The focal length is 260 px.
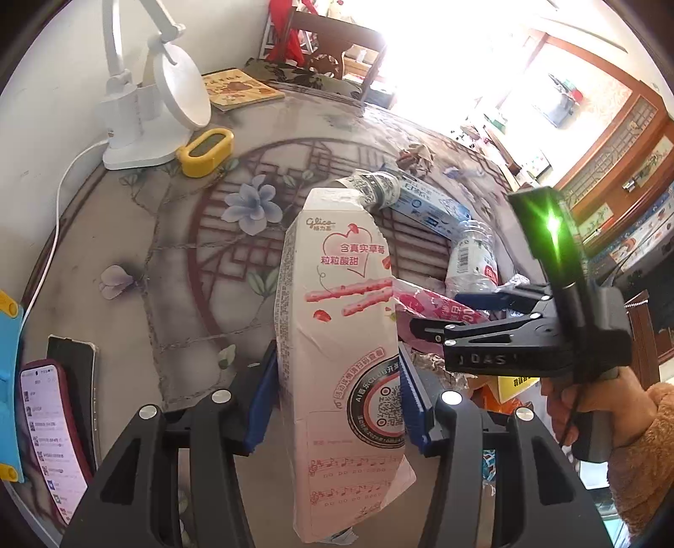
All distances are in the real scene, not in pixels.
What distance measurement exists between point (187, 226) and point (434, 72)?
531.8 centimetres

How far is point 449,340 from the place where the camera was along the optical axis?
137mm

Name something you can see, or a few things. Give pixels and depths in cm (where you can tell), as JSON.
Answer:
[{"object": "wrapper", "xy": [430, 308], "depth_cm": 21.5}, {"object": "yellow clock", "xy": [207, 152], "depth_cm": 26.1}, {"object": "book", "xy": [240, 89], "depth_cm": 40.1}, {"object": "floral tablecloth", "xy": [169, 270], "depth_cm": 20.9}, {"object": "white desk lamp", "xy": [148, 106]}]

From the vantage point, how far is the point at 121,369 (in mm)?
154

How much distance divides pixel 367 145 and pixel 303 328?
41.8cm

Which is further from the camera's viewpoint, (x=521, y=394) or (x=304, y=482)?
(x=521, y=394)

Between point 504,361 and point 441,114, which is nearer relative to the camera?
point 504,361

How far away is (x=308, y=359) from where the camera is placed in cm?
8.8

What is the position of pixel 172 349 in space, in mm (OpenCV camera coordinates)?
(-138, 54, 180)

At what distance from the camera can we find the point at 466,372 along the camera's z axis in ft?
0.418

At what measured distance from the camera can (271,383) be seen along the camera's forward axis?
3.61 inches

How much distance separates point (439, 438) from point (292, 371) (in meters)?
0.054

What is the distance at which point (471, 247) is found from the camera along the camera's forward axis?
0.900 feet

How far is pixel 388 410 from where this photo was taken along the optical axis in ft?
0.292

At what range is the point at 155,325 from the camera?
0.599 ft

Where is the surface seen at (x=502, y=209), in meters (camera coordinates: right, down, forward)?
(0.369, -0.166, 0.475)

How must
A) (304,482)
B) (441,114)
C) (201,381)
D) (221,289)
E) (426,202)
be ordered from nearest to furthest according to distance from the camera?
(304,482) → (201,381) → (221,289) → (426,202) → (441,114)

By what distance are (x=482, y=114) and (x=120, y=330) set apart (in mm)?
4198
